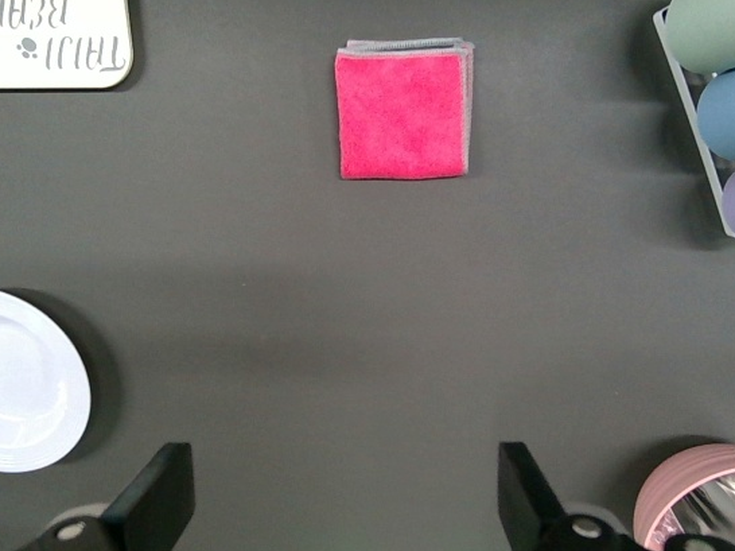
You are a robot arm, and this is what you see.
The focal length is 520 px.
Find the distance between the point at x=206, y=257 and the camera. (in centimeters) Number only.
54.5

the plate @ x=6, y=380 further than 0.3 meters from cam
Yes.

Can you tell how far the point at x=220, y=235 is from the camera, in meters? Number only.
0.537

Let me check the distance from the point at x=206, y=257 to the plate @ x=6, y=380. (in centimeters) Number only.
28.8

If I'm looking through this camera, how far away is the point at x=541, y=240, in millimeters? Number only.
514

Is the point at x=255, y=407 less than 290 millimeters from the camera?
No.

